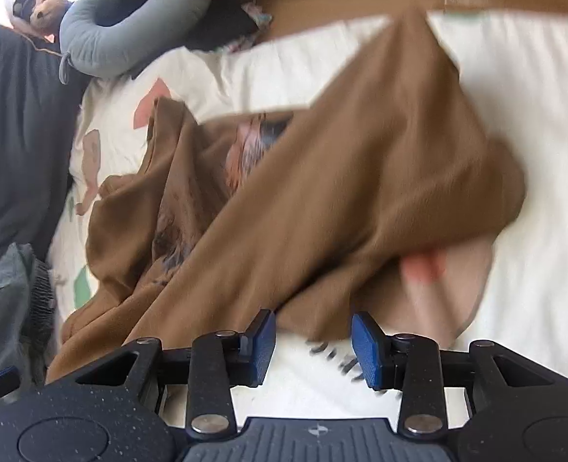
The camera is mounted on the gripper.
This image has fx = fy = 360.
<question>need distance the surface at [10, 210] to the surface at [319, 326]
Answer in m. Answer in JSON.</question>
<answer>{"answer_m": 0.646}</answer>
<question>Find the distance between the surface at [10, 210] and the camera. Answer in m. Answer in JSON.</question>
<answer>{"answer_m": 0.547}</answer>
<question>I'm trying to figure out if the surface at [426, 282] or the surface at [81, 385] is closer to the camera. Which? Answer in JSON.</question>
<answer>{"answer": "surface at [81, 385]"}</answer>
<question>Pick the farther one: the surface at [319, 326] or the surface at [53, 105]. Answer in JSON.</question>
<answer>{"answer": "surface at [53, 105]"}</answer>
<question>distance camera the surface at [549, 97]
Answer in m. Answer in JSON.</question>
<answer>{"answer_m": 0.201}</answer>
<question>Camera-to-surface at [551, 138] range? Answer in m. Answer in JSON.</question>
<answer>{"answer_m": 0.193}</answer>
